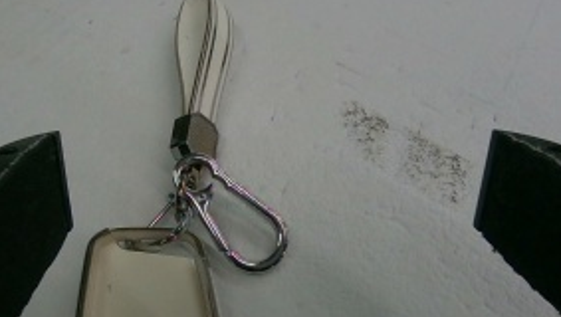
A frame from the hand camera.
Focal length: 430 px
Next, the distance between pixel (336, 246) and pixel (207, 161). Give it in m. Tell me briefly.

Roughly 0.051 m in a straight line.

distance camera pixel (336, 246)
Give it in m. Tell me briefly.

Maybe 0.147 m.

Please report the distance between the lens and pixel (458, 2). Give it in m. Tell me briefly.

0.223 m.

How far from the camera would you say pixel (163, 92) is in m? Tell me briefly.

Maybe 0.180 m.

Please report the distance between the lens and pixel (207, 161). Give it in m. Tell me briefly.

Around 0.146 m.

